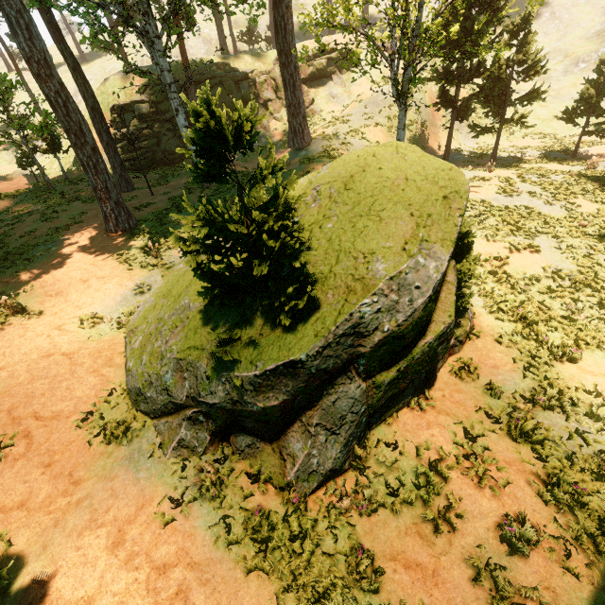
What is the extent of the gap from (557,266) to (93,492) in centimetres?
1538

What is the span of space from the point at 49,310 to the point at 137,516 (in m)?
9.82

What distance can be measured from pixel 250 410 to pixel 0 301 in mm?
11703

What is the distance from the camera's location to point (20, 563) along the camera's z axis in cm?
568

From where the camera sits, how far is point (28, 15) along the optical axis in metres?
11.6

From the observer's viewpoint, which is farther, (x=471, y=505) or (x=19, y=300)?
(x=19, y=300)

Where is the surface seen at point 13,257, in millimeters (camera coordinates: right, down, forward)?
(-14111, -2194, 14781)

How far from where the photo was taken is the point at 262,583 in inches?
203

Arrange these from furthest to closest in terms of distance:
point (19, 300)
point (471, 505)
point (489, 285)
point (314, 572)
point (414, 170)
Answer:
point (19, 300), point (489, 285), point (414, 170), point (471, 505), point (314, 572)

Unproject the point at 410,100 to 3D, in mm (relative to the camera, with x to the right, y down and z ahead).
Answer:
(9516, -17743, 26594)

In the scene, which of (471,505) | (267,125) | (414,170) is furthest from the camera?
(267,125)

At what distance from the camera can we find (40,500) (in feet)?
21.6

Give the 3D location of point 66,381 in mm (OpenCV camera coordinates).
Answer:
(-6920, 2316, 8875)

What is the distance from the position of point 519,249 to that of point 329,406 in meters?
10.1

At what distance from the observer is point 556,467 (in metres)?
6.13

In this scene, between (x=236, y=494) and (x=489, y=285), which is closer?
(x=236, y=494)

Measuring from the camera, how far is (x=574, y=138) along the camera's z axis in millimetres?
26312

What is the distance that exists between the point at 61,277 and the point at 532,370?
17.6 m

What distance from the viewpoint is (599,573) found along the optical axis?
15.6 ft

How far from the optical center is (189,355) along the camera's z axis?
6734 mm

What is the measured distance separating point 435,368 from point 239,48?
200 ft

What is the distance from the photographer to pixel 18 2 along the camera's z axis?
11258 millimetres

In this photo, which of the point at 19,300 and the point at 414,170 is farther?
the point at 19,300
